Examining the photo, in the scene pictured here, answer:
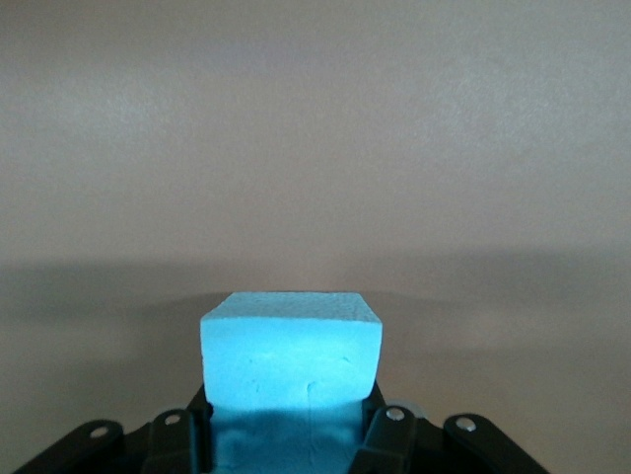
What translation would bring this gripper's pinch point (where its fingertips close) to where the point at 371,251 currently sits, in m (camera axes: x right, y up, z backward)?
(0.040, 0.053, -0.043)

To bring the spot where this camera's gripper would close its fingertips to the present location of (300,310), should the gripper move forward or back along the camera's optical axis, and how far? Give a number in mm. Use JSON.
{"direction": "back", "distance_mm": 28}

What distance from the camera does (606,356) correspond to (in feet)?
0.710

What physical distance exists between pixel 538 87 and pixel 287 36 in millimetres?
134

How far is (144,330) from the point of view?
21.2cm

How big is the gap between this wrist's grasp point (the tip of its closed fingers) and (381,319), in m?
0.068

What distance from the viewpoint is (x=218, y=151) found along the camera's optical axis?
201 millimetres

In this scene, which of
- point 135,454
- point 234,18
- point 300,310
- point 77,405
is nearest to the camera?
point 135,454

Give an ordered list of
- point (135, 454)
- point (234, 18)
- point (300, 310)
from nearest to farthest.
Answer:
point (135, 454)
point (300, 310)
point (234, 18)

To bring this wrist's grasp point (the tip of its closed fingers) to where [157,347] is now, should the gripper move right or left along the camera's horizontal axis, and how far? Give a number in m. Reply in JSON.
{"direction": "left", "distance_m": 0.079}

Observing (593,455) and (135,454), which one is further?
(593,455)

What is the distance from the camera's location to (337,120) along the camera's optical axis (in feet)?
0.654

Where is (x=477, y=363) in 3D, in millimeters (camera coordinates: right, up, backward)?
(91, -71, -216)

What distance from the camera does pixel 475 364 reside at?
216 mm

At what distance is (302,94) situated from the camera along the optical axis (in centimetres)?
19.8

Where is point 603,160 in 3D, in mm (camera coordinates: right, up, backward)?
(154, 42, -203)

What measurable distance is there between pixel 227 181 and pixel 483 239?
0.142 m

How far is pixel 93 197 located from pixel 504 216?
0.222 metres

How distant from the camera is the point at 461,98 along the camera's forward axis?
19.9 cm

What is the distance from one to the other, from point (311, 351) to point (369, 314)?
0.028 meters

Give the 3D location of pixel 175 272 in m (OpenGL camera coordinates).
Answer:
(-0.078, -0.018, -0.208)

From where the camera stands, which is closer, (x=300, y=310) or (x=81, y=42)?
(x=300, y=310)

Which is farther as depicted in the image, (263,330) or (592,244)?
(592,244)

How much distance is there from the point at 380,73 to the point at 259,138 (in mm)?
71

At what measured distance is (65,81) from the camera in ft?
0.642

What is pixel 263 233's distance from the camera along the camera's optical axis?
0.674 feet

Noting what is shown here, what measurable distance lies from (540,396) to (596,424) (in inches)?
1.50
